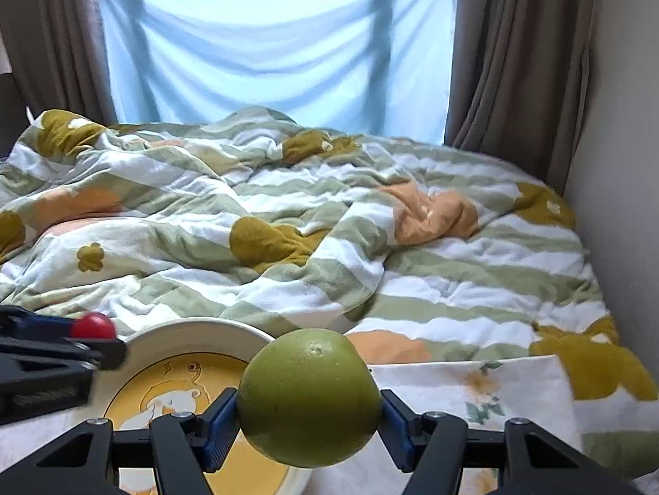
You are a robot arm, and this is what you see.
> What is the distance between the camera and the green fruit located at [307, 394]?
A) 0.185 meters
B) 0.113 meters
B
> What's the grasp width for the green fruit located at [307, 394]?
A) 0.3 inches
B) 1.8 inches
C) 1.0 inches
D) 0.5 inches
B
